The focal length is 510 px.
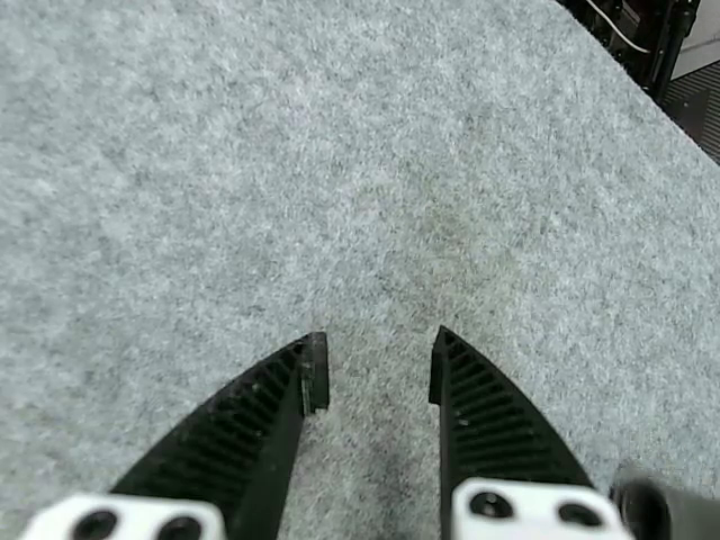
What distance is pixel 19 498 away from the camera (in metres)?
0.117

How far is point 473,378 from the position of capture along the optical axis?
113mm

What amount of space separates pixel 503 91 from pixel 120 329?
0.152 m

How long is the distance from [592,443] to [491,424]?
106mm

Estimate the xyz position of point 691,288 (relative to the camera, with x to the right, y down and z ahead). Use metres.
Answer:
(0.138, 0.010, 0.206)

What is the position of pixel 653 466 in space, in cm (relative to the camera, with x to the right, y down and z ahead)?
(11.3, 7.5, 18.9)

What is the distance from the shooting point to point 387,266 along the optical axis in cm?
16.2

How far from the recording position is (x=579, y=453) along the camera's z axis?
0.583 ft

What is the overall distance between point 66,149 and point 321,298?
0.078 m

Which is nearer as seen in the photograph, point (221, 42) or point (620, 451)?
point (221, 42)

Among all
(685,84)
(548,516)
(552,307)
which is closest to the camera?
(548,516)

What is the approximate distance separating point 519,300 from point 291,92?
0.338 feet

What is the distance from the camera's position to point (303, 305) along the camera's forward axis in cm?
14.9

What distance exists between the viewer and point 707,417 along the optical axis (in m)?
0.200

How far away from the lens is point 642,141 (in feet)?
0.694

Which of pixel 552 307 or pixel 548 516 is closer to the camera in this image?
pixel 548 516

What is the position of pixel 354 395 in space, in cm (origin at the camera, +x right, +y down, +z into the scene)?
(0.2, 3.9, 15.0)

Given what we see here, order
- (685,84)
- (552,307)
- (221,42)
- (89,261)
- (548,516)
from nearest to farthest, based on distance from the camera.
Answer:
(548,516) < (89,261) < (221,42) < (552,307) < (685,84)

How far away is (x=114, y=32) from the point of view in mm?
139

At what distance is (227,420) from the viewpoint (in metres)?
0.098

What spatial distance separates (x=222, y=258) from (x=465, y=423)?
0.079 m

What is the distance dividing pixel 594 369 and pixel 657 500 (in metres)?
0.051

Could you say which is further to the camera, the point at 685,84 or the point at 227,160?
the point at 685,84
